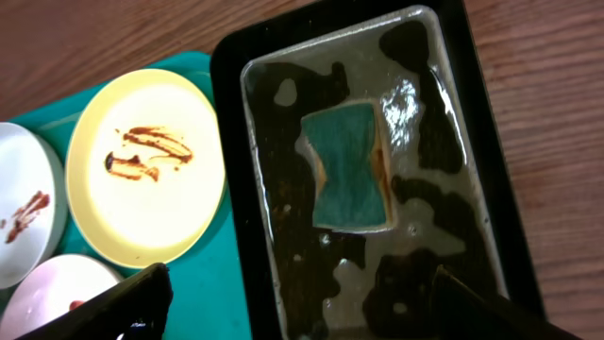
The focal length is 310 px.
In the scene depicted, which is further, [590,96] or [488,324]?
[590,96]

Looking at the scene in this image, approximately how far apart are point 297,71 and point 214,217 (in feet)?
0.491

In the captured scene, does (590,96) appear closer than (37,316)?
Yes

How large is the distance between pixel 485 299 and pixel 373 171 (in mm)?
152

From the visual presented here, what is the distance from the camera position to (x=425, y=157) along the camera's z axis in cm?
22.9

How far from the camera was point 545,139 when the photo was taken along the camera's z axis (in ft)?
0.687

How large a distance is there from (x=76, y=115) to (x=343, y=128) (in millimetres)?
307

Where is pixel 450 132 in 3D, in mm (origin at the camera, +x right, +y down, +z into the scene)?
(112, -27, 225)

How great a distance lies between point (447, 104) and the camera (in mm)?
227

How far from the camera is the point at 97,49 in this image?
0.345 m

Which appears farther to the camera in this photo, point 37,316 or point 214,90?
point 37,316

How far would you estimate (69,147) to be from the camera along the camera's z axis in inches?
13.43

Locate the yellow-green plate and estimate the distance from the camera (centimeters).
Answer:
[146, 165], 30.5 centimeters

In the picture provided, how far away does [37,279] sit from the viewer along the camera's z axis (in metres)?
0.332

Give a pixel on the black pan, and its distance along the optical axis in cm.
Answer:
[236,112], 26.5 cm

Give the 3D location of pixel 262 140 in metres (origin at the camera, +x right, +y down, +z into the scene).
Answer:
(-0.032, -0.025, 0.271)

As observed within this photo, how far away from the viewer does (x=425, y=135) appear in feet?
0.755

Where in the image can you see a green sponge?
(349, 169)

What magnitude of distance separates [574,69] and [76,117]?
45.7cm

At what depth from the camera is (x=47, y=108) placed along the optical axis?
34.3cm
